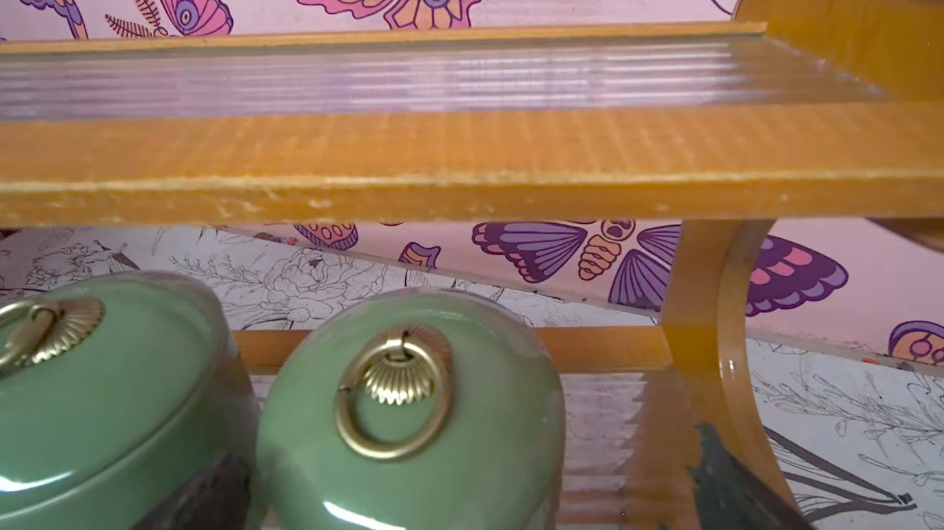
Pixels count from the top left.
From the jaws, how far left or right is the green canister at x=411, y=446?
Left: 12 millimetres.
